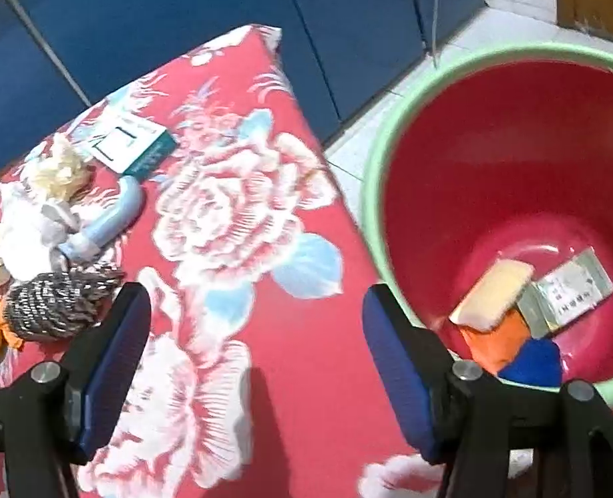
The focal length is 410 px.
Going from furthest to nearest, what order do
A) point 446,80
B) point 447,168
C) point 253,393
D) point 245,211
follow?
point 447,168 → point 446,80 → point 245,211 → point 253,393

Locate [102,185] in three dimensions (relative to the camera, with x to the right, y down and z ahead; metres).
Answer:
(-0.167, -0.049, 0.305)

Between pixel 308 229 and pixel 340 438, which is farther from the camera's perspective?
pixel 308 229

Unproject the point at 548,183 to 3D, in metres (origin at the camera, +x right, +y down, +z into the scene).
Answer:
(0.245, -0.055, 0.357)

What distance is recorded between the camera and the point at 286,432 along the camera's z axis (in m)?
0.16

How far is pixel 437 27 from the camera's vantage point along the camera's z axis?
3.493 ft

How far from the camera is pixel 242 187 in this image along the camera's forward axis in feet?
0.80

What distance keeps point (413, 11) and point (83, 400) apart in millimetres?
1189

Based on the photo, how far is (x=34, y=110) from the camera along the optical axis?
546mm

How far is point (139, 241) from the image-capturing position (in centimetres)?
24.9

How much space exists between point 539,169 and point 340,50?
69.7 centimetres

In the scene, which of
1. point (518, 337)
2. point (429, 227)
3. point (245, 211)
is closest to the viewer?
point (245, 211)

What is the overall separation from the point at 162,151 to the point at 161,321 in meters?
0.14

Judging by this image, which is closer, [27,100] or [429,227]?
[429,227]

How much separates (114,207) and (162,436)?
0.15 metres

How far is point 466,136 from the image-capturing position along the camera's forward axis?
1.005 feet

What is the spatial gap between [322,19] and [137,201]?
749 millimetres

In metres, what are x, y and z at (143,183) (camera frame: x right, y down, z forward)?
(-0.120, -0.047, 0.283)

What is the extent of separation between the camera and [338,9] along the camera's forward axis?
82.4 cm

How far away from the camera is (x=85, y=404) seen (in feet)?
0.22

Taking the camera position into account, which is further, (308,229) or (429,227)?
(429,227)

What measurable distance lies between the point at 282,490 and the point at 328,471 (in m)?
0.02

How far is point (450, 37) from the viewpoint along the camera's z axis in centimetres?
112.6
